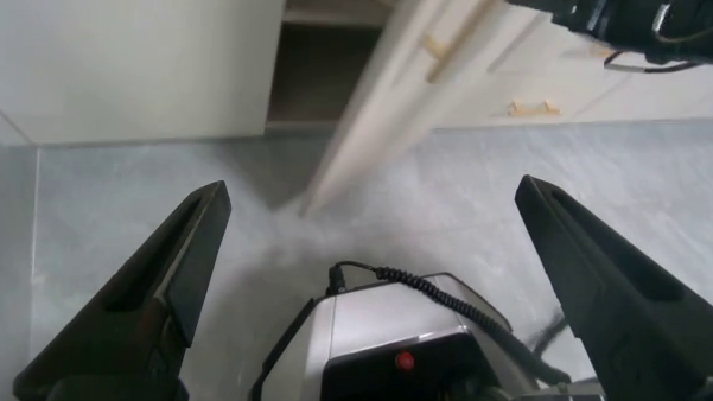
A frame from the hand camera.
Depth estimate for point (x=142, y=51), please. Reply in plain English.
Point (x=142, y=51) sits 48.8 centimeters from the camera.
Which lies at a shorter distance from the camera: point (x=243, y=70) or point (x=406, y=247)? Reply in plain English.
Of point (x=243, y=70) and point (x=406, y=247), the one in front from the camera's view is point (x=243, y=70).
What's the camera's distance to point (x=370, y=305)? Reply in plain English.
The distance between the lens and point (x=370, y=305) is 58.2 centimeters.
